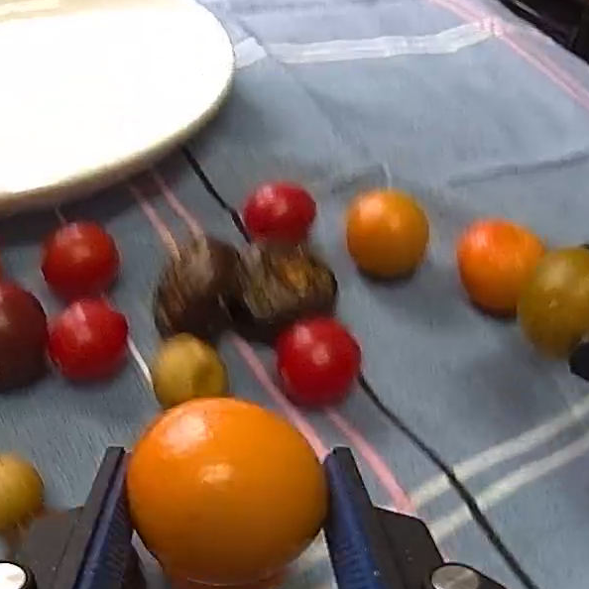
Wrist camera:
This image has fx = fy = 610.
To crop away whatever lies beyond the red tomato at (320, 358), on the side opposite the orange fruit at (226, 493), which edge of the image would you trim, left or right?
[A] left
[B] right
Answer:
[B]
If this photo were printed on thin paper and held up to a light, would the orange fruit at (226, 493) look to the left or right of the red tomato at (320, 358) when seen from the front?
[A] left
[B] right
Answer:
[A]
